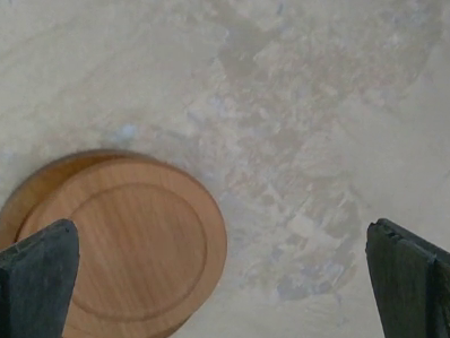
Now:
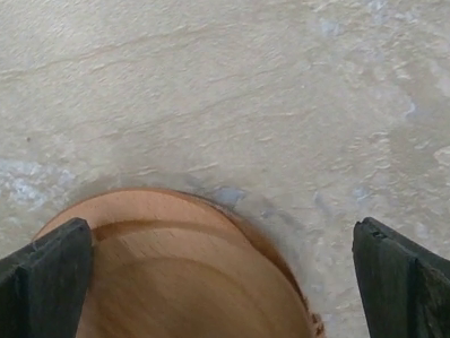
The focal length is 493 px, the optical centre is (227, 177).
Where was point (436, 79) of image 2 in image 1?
[236, 9]
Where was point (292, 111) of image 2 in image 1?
[149, 59]
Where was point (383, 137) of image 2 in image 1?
[216, 58]
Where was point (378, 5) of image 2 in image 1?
out of view
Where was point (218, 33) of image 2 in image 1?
[80, 20]
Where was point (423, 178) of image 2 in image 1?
[251, 77]
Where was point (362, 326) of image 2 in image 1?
[250, 192]
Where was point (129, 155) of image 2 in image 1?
[47, 125]
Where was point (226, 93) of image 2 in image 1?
[100, 60]
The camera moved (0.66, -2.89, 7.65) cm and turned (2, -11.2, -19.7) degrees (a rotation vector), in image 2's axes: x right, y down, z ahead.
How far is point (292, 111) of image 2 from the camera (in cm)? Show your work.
Match in image 1: (149, 59)
Lens distortion: small
With the camera's turn undone = (149, 59) rotated by (-2, 11.2, 19.7) degrees = (285, 74)
Shift in y = 74 − 111 = -37 px
Pixels from centre = 74 − 177 = -103 px
Depth = (focal length × move down − pixels from centre × move ahead) / shift = (493 × (-2.89) − (-103) × 7.65) / (-37) = (-1424.77 − (-787.95)) / (-37) = -636.82 / (-37) = 17.2 cm
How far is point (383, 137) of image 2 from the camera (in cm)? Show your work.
Match in image 1: (216, 58)
Lens distortion: small
With the camera's turn undone = (216, 58) rotated by (-2, 11.2, 19.7) degrees = (350, 93)
Shift in y = 93 − 137 = -44 px
Pixels from centre = 93 − 177 = -84 px
Depth = (focal length × move down − pixels from centre × move ahead) / shift = (493 × (-2.89) − (-84) × 7.65) / (-44) = (-1424.77 − (-642.6)) / (-44) = -782.17 / (-44) = 17.8 cm
